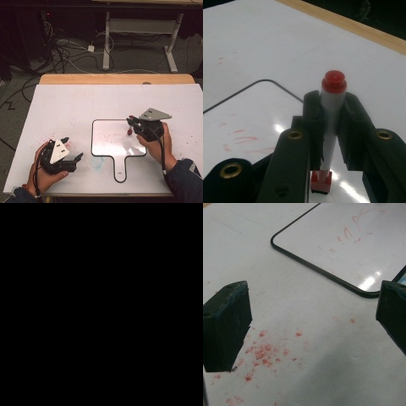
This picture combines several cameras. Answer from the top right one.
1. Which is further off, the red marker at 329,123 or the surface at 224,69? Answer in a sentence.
The surface at 224,69 is farther.
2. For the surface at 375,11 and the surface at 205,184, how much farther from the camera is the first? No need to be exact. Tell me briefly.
1.57 meters.
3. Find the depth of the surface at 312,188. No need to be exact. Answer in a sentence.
I'd say 0.14 meters.
